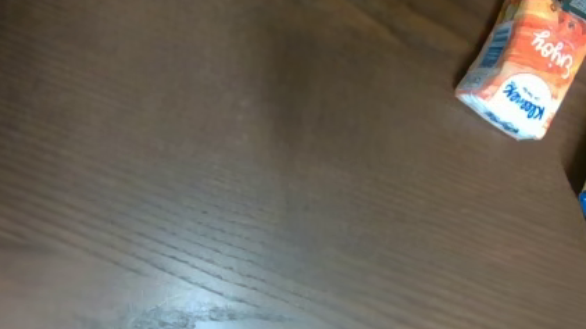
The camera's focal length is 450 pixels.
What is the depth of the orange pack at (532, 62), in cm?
25.4
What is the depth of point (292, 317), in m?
0.284
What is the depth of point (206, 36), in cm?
25.2
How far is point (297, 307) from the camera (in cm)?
28.3
